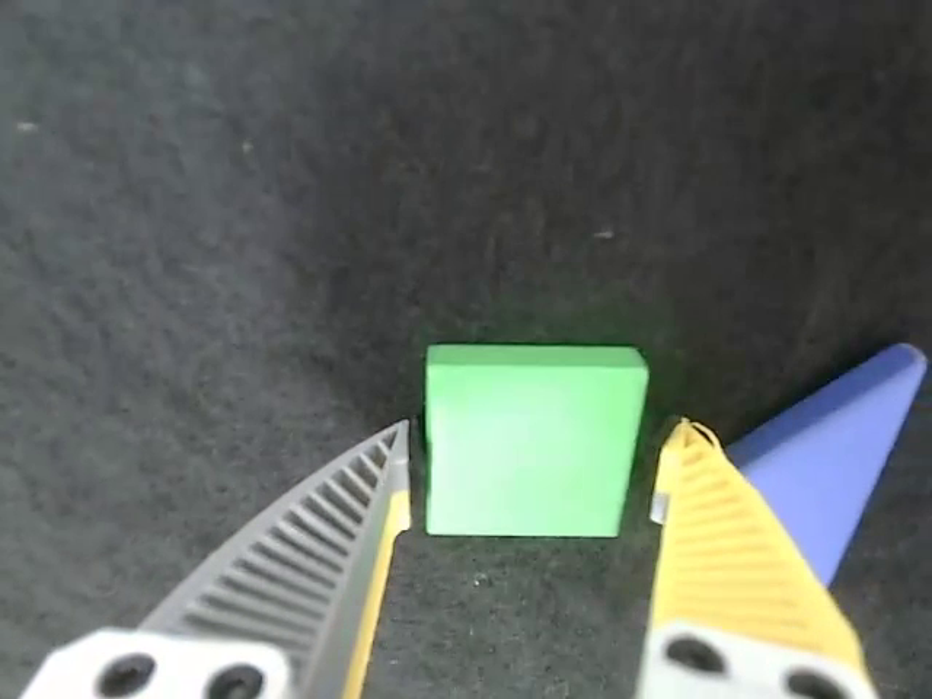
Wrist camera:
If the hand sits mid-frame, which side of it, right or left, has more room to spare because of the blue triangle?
left

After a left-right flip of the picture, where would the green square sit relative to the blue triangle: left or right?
right

